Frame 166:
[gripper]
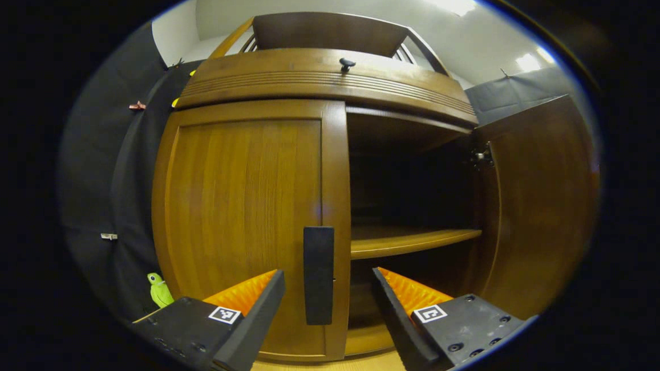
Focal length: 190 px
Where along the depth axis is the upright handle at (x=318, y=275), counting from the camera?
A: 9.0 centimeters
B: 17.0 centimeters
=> B
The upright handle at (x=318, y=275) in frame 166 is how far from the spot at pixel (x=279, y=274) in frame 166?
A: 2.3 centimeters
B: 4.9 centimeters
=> B
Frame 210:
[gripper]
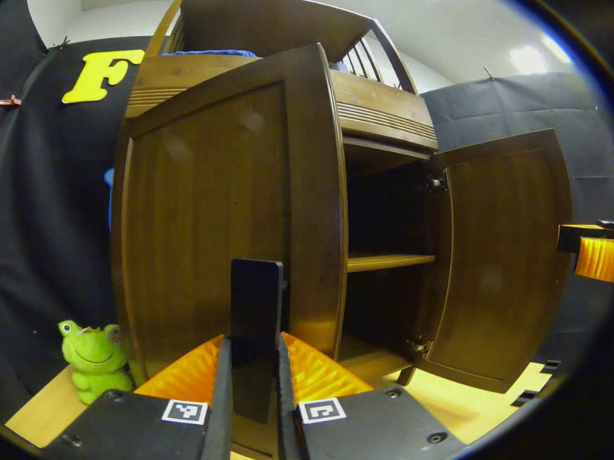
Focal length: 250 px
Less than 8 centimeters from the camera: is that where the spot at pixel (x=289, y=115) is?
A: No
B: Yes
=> A
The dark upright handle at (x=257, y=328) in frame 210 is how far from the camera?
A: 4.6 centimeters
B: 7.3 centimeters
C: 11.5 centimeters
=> C
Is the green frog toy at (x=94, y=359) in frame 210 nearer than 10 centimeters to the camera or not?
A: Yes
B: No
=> B
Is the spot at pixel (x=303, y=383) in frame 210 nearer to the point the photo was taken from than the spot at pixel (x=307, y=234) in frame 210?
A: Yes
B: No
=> A
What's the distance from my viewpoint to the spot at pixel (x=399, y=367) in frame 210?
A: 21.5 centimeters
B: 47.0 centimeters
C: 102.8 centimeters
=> B
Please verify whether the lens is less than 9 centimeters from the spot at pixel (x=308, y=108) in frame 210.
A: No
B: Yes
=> A
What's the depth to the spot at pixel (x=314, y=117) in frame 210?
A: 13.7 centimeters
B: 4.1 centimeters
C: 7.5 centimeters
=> A
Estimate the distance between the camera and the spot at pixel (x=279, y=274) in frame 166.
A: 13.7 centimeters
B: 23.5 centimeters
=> A
